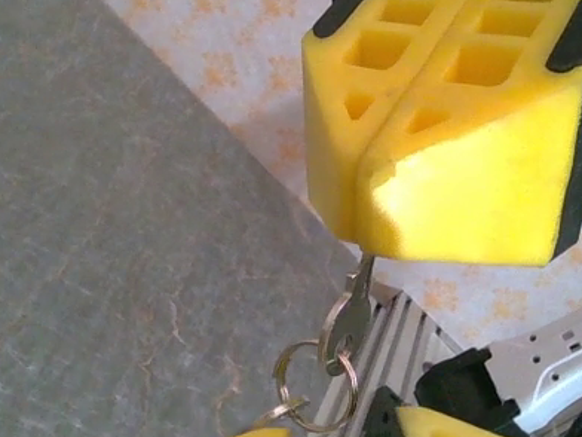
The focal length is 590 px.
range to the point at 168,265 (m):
0.519
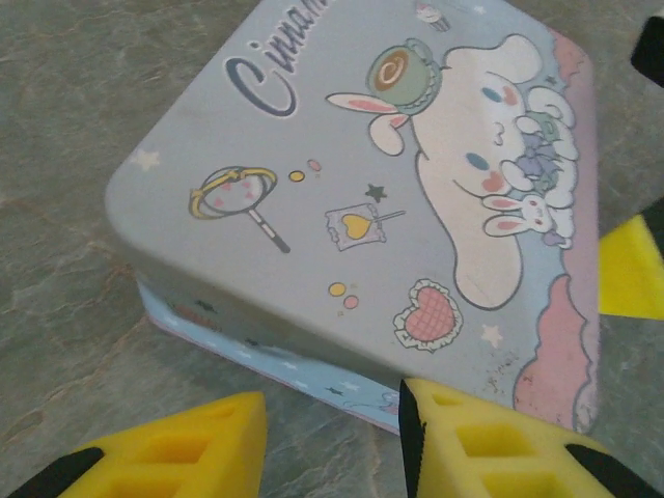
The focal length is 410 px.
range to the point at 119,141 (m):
0.176
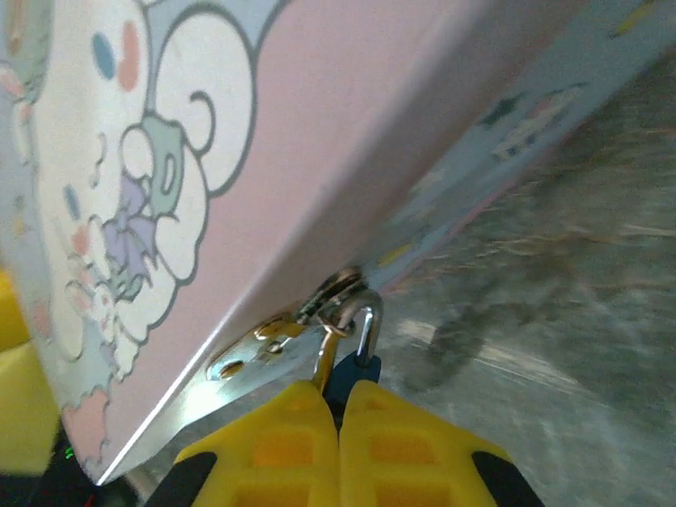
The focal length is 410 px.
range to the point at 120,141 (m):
0.063
